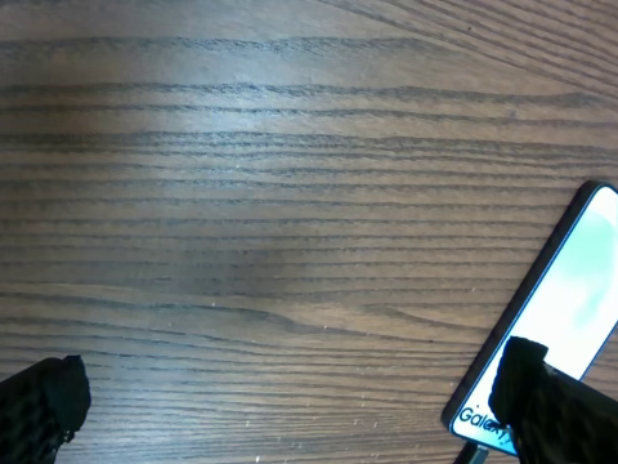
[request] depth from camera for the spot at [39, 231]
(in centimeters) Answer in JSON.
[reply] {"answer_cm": 14.3}
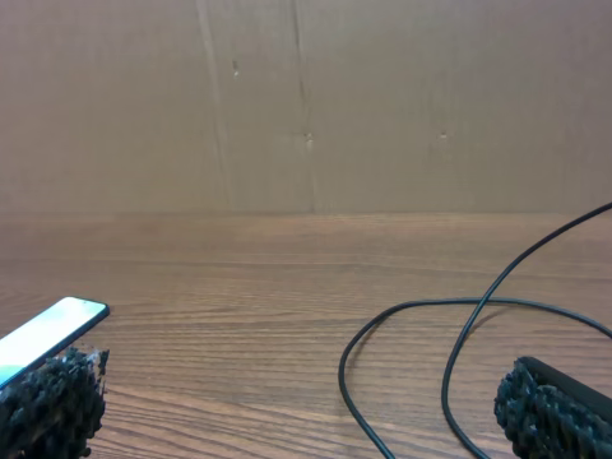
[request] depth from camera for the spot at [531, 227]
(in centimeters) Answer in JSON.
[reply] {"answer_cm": 53.2}
